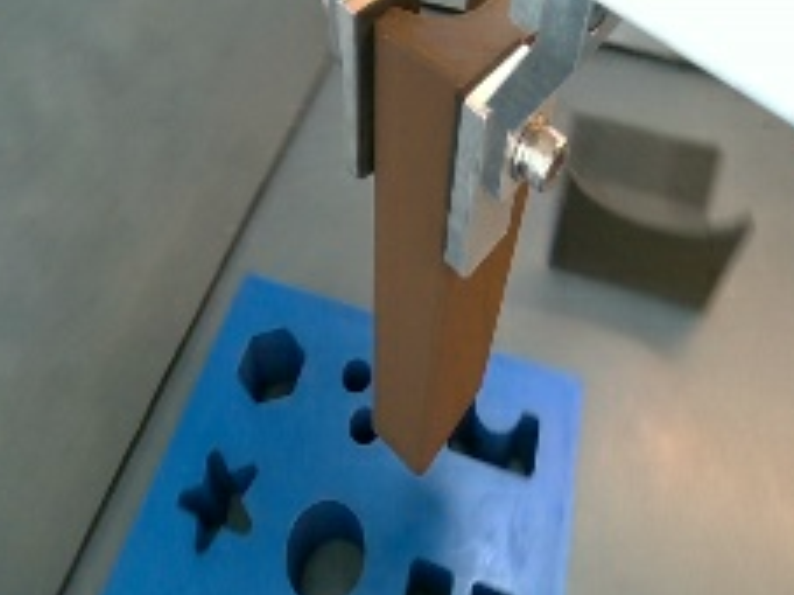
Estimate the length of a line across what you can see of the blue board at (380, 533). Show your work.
Real size ≈ 23.3 cm
Endpoints: (142, 511), (567, 551)
Apparent size = √((567 - 142)² + (551 - 511)²) = 427 px
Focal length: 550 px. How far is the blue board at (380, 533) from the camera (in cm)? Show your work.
Distance = focal length × real size / apparent size = 550 × 23.3 / 427 = 30.0 cm
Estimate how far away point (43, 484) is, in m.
0.33
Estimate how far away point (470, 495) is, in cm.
30.4
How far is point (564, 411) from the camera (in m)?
0.33
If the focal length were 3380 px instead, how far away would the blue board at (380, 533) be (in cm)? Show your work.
Distance = focal length × real size / apparent size = 3380 × 23.3 / 427 = 184.4 cm
